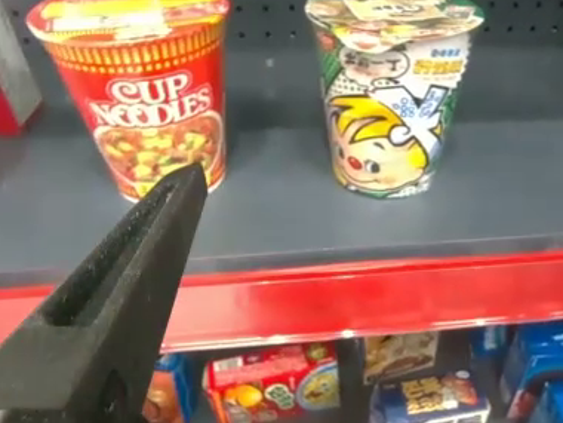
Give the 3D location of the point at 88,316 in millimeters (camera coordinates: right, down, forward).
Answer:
(-31, 17, 85)

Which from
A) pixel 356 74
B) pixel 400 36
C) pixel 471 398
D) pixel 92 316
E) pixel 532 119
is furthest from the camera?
pixel 471 398

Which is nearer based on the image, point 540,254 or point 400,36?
point 400,36

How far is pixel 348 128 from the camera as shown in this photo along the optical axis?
0.263 m

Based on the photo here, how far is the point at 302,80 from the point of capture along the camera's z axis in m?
0.421

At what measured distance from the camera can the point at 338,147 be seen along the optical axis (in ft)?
0.919

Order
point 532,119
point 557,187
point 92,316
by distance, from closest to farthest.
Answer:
point 92,316 < point 557,187 < point 532,119

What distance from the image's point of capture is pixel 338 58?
0.238 m

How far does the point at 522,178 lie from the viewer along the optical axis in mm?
294

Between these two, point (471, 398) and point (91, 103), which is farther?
point (471, 398)

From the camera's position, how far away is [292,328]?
0.265 meters

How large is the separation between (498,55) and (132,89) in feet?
1.208

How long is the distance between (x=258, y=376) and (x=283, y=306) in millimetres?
337

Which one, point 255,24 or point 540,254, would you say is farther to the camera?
point 255,24

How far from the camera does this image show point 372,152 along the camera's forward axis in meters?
0.266

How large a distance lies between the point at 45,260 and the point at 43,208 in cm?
4.8

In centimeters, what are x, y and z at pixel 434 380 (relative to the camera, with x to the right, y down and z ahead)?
(15.3, 16.9, 46.4)

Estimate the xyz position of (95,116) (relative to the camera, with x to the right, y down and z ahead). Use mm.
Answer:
(-91, -47, 257)

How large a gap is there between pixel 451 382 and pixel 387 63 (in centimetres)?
35.8

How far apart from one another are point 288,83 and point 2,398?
375 millimetres

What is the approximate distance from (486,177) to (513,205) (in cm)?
3.1

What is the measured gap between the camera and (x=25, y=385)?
0.071 meters

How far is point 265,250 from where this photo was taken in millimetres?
259
